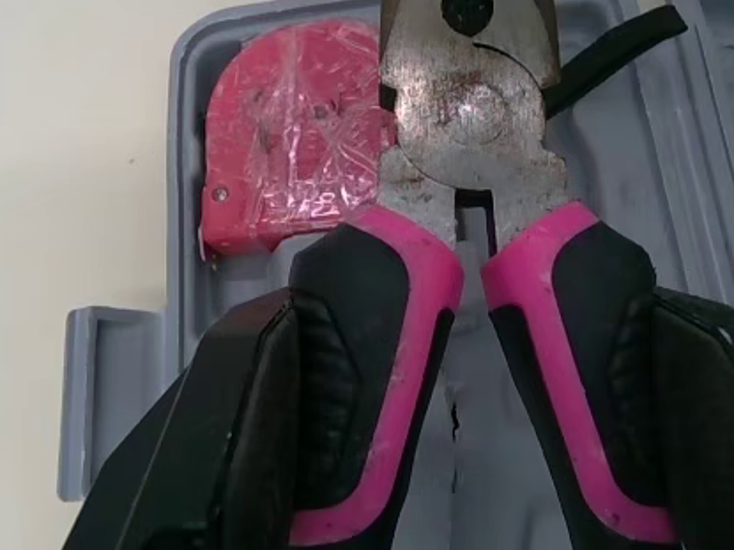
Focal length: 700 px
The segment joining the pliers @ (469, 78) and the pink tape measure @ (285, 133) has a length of 0.071 meters.
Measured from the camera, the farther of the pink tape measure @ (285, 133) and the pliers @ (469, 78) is the pink tape measure.
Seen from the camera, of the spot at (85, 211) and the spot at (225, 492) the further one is the spot at (85, 211).
